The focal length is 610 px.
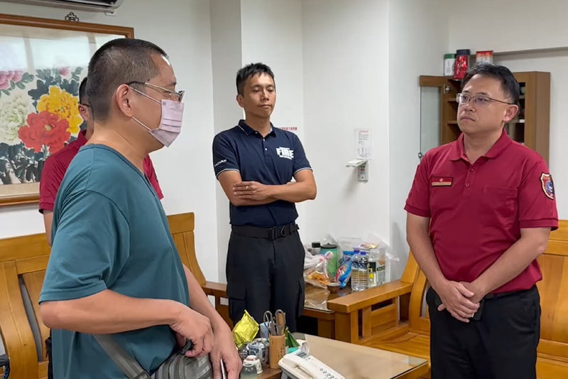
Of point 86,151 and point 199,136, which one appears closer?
point 86,151

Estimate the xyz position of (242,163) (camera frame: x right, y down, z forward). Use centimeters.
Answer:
(-19, -12, 279)

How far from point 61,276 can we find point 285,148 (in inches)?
74.5

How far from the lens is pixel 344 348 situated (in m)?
2.32

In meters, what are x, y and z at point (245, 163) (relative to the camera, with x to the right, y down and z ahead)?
(-0.18, -0.12, 2.78)

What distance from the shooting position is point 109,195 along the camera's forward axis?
112 centimetres

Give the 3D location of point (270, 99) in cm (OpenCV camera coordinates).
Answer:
(-6, -42, 282)

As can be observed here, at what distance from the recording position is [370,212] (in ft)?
12.0

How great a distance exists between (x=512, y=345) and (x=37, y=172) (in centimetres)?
224

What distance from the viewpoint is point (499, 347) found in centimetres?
196

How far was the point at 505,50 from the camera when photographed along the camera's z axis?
3732 millimetres

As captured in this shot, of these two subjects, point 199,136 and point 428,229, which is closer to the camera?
point 428,229

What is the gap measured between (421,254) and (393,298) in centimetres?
117

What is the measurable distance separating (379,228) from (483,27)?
1.45 meters

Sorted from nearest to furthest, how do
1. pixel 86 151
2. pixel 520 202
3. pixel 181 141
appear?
pixel 86 151 → pixel 520 202 → pixel 181 141

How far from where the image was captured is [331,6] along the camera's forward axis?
3740 millimetres

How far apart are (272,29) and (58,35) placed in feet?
4.25

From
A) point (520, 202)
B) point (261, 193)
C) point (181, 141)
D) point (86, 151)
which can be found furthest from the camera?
point (181, 141)

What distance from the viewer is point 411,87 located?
12.0ft

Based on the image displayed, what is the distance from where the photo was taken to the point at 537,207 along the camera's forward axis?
1.95m

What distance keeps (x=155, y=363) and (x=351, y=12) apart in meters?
2.89

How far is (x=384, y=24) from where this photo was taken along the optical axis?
137 inches

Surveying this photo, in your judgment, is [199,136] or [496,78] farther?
[199,136]
